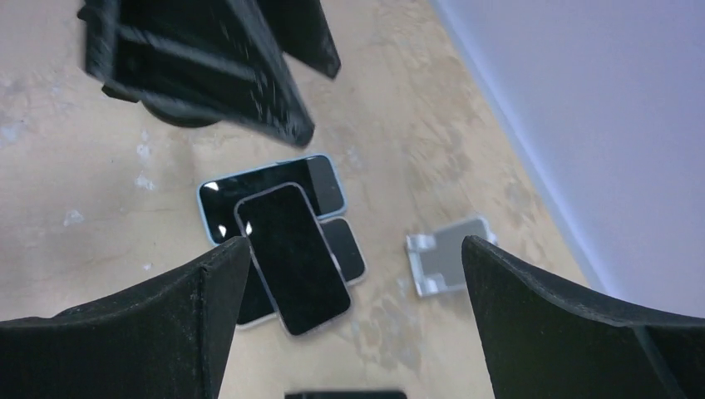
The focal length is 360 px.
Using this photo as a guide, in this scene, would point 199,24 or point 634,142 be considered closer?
point 199,24

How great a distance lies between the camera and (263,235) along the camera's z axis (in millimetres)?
365

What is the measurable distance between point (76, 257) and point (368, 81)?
1.253ft

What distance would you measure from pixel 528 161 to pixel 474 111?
0.10 meters

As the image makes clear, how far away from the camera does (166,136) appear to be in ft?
1.29

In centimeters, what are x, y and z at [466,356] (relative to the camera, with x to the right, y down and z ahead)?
(12.1, 16.9, 40.4)

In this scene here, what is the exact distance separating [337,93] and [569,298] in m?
0.42

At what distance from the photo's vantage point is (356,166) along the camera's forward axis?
44.0cm

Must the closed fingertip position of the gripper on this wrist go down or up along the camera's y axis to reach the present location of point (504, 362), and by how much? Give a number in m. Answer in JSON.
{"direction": "down", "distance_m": 0.032}

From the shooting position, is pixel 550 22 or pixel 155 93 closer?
pixel 155 93

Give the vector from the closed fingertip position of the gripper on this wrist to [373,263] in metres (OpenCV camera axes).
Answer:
(0.018, 0.050, 0.260)

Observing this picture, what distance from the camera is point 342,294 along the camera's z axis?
0.37 meters

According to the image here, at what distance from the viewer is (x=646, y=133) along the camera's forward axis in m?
0.38

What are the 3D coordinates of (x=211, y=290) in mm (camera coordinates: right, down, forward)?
(-45, 26, 110)

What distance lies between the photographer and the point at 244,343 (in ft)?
1.16

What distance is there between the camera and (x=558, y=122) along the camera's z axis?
0.47 meters

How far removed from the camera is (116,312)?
72mm

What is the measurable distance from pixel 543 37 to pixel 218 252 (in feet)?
1.57

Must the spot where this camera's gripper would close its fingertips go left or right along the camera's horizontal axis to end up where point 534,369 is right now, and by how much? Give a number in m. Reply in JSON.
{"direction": "right", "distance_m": 0.045}

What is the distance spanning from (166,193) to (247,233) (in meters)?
0.10

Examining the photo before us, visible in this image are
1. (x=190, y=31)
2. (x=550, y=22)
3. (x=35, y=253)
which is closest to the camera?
(x=190, y=31)

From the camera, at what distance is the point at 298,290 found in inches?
14.14

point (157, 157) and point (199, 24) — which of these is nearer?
point (199, 24)

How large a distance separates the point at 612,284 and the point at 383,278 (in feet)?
1.05

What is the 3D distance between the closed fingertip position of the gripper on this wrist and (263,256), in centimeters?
23.4

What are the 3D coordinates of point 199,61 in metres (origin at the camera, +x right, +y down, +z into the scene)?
(-0.060, -0.054, 0.135)

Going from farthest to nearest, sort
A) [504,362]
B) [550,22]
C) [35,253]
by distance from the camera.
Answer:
1. [550,22]
2. [35,253]
3. [504,362]
